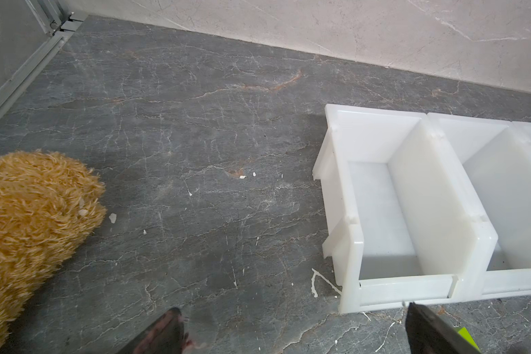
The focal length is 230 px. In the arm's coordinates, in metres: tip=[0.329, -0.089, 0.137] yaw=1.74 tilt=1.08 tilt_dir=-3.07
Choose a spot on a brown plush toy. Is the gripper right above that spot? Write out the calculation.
Brown plush toy: pixel (37, 211)
Going straight down, the gripper lands at: (273, 344)
Gap right in the picture ≈ -0.156 m
Gap up in the picture ≈ 0.061 m
Picture right, in the arm's axes = (cos(yaw), sin(yaw)) = (cos(1.74), sin(1.74)) = (-0.168, 0.986)
Picture up, in the arm's axes = (-sin(yaw), cos(yaw)) = (-0.986, -0.168)
Move = gap right · picture right + gap up · picture up = -0.156 · (-0.168, 0.986) + 0.061 · (-0.986, -0.168) = (-0.034, -0.164) m
Target = tip + move = (0.329, -0.089) + (-0.034, -0.164) = (0.295, -0.253) m
Distance to move = √((-0.034)² + (-0.164)²) = 0.167 m
Lined up (within 0.02 m)? 0.167 ≥ 0.02, so no
